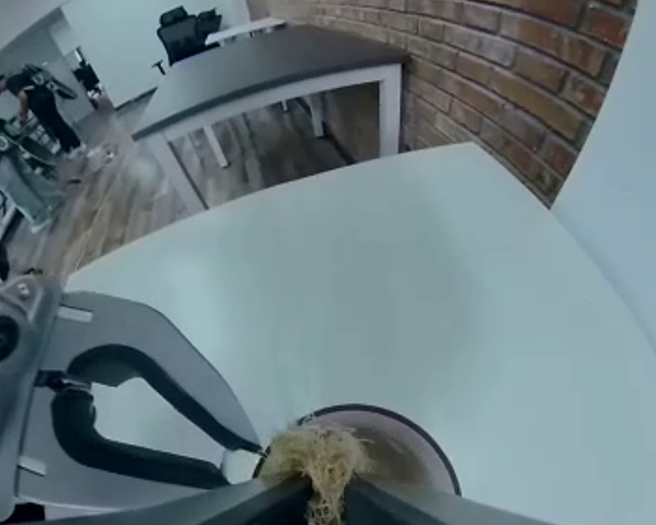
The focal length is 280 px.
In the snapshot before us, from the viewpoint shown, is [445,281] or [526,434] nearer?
[526,434]

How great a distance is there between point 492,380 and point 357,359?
10.6 cm

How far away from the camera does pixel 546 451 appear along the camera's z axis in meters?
0.14

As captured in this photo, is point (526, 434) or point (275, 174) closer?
point (526, 434)

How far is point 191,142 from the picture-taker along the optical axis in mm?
1986

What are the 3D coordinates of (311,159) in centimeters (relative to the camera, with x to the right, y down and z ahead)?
(-9.2, -57.2, 158.0)

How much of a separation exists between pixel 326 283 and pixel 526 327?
0.18 meters

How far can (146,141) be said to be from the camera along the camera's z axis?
2.159 ft

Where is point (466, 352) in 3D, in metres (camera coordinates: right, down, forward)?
(0.109, 0.066, 0.198)

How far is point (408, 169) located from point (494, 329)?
0.22 metres

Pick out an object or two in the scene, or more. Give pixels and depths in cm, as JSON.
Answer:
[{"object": "grey desk", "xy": [271, 70], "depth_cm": 75.6}]

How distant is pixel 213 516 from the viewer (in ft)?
0.17

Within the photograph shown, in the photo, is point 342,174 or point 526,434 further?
point 342,174

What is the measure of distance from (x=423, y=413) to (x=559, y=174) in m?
0.53

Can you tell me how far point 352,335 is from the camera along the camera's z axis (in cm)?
21.8

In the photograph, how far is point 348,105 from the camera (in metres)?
1.25

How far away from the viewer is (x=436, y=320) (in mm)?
218

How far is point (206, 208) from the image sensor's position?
88.5cm
